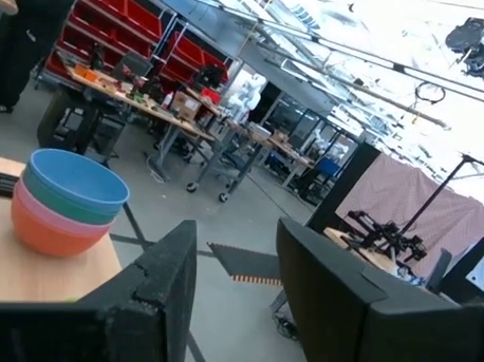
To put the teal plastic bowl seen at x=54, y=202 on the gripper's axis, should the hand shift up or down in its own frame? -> down
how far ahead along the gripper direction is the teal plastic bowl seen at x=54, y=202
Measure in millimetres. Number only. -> 300
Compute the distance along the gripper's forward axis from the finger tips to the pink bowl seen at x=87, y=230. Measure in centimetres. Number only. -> 31.2
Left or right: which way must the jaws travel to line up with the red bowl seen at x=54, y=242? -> left
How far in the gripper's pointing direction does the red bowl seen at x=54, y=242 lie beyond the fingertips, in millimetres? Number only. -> 307
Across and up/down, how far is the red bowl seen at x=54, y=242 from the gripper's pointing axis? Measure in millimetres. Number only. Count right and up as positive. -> [-213, -195]
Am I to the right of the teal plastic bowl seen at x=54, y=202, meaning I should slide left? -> Yes
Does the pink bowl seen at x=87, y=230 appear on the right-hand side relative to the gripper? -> No
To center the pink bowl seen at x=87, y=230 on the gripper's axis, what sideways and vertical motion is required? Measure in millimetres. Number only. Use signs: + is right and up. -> [-168, -180]
